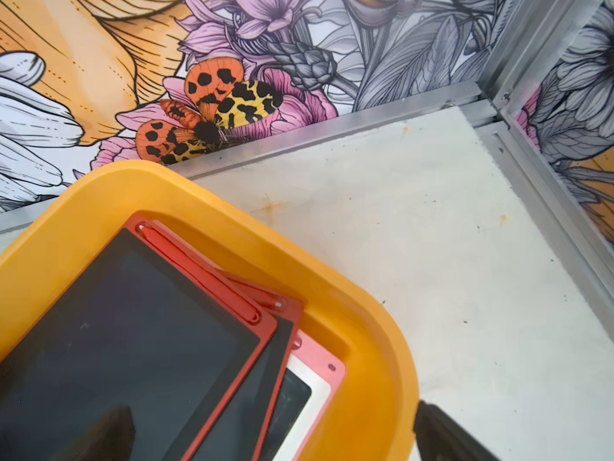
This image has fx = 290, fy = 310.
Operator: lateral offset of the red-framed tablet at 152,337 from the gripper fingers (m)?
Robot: 0.088 metres to the left
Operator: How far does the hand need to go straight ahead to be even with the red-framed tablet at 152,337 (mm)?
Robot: 98 millimetres
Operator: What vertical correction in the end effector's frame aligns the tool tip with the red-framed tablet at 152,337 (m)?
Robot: 0.057 metres down
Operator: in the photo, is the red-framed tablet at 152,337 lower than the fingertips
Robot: no
